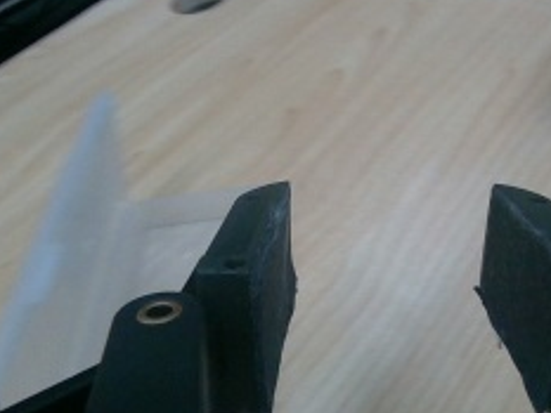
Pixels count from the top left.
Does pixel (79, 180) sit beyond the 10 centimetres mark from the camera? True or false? True.
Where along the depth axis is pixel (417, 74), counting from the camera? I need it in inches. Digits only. 11.8
